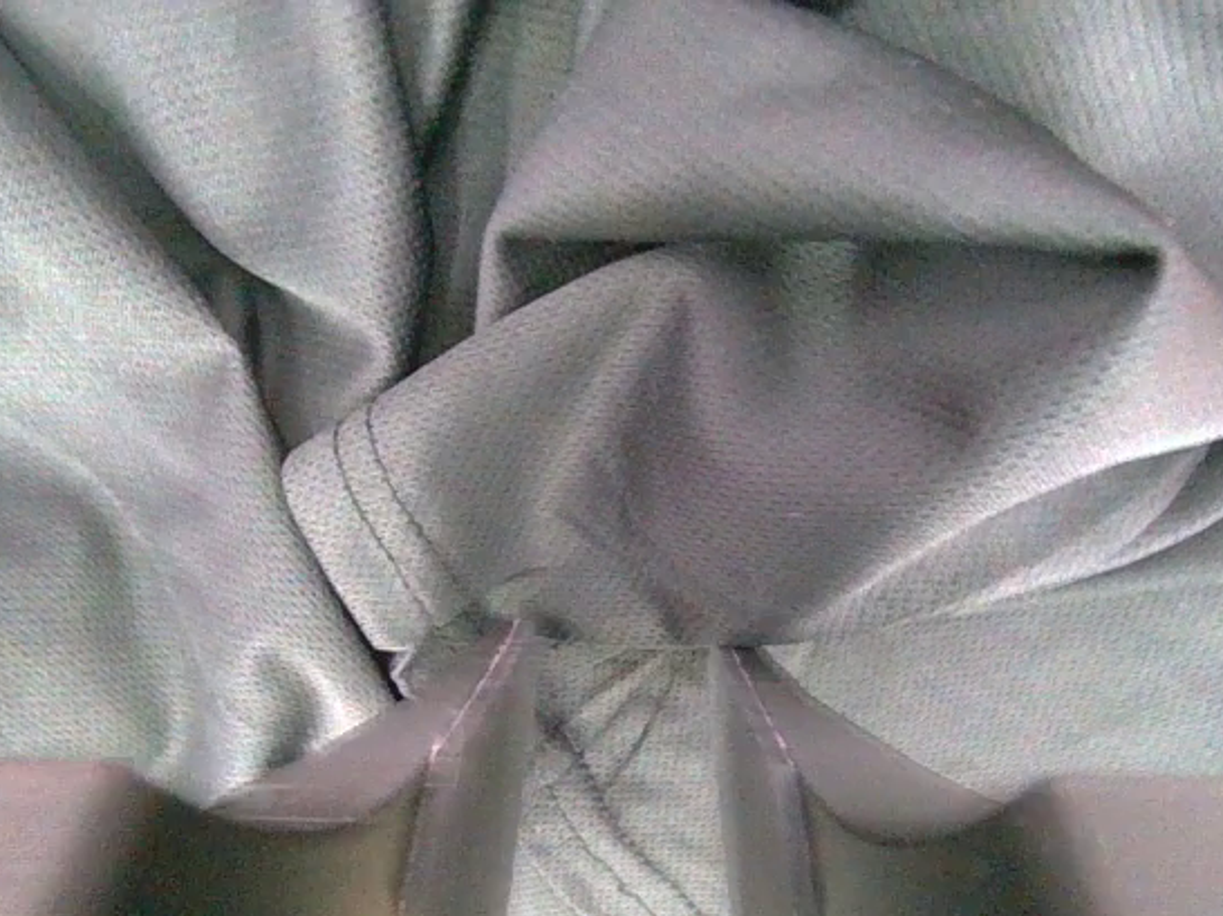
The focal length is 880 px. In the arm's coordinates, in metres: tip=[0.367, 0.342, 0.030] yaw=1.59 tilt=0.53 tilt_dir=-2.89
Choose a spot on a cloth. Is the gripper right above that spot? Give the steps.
Cloth: at (807, 334)
Going straight down, the gripper lands at: (616, 642)
Offset right in the picture ≈ 0.027 m
Offset up in the picture ≈ 0.054 m
Picture right, in the arm's axes = (cos(yaw), sin(yaw)) = (cos(1.59), sin(1.59)) = (-0.019, 1.000)
Picture up, in the arm's axes = (-sin(yaw), cos(yaw)) = (-1.000, -0.019)
Move = offset right × picture right + offset up × picture up = 0.027 × (-0.019, 1.000) + 0.054 × (-1.000, -0.019) = (-0.055, 0.026) m
Goal = tip + move = (0.367, 0.342) + (-0.055, 0.026) = (0.312, 0.368) m
Length of the move = √((-0.055)² + 0.026²) = 0.061 m
Lined up (within 0.02 m)? 0.061 ≥ 0.02, so no
